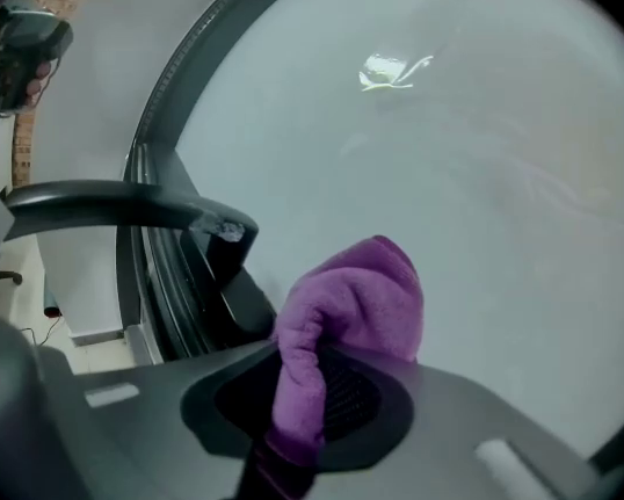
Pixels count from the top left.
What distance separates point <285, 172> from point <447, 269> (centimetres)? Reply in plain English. The direct distance between point <285, 172> and point <447, 269> works out to 14.9 cm.
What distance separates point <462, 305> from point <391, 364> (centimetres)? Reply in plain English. The direct distance between point <462, 305> and point <391, 364> works out to 6.9 cm.
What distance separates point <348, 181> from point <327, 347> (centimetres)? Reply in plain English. The direct distance between point <348, 181> and point <327, 347> works out to 11.1 cm.
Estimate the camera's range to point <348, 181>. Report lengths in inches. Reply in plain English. The distance from the camera to point <348, 181> is 4.9 in.
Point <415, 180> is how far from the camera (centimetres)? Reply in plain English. In this image, the depth of point <415, 180> is roughly 10.3 cm.
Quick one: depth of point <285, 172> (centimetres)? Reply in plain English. The distance between the lens and point <285, 172> is 15.2 cm.
